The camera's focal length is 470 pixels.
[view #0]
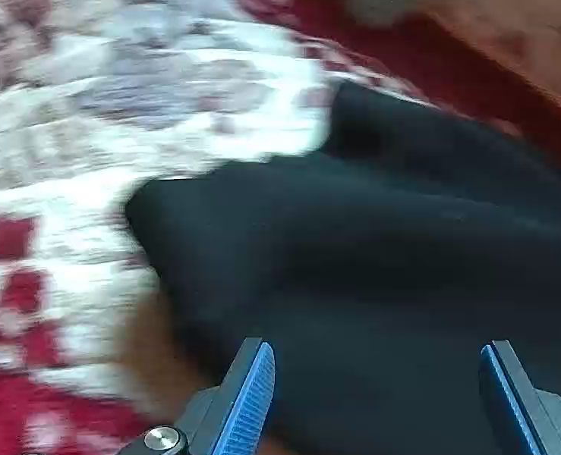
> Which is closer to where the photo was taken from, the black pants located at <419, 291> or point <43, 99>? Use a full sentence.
Measured from the camera, the closer of the black pants located at <419, 291> and point <43, 99> is the black pants located at <419, 291>.
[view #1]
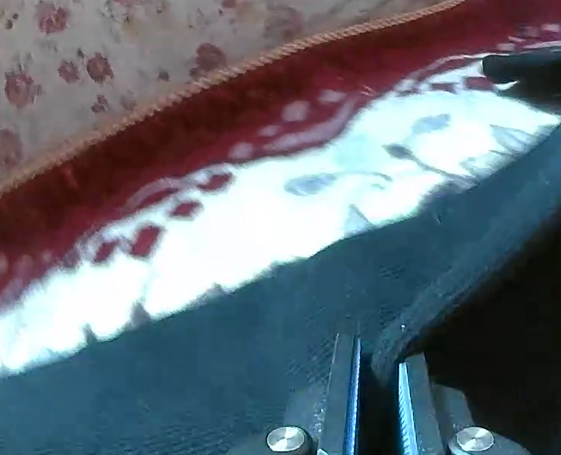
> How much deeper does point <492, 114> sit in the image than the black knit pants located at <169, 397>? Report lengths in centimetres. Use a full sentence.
Subtracting the depth of the black knit pants located at <169, 397> from that of point <492, 114> gives 14.6 centimeters.
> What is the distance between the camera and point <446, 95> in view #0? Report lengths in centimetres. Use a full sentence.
Measured from the camera, point <446, 95> in view #0 is 37.3 centimeters away.
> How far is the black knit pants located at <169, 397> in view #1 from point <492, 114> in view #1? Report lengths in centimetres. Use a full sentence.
The estimated distance from point <492, 114> in view #1 to the black knit pants located at <169, 397> in view #1 is 27.2 centimeters.
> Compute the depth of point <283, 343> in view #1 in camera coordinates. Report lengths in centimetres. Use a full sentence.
Looking through the camera, point <283, 343> in view #1 is about 15.8 centimeters away.
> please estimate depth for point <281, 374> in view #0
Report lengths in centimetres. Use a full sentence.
Point <281, 374> in view #0 is at a depth of 15.8 centimeters.
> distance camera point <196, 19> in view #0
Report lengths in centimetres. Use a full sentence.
In camera coordinates, point <196, 19> in view #0 has a depth of 36.2 centimeters.
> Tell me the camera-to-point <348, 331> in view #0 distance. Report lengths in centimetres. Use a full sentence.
The depth of point <348, 331> in view #0 is 17.1 centimeters.
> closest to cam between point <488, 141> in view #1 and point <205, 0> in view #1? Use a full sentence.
Of point <488, 141> in view #1 and point <205, 0> in view #1, the shallower in depth is point <488, 141> in view #1.
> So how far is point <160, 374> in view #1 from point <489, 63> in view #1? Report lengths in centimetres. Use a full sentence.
The straight-line distance between point <160, 374> in view #1 and point <489, 63> in view #1 is 31.8 centimeters.
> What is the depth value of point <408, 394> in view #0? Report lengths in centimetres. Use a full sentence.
Point <408, 394> in view #0 sits 15.7 centimeters from the camera.
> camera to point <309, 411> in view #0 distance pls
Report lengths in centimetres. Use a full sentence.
The camera sees point <309, 411> in view #0 at a depth of 15.1 centimeters.
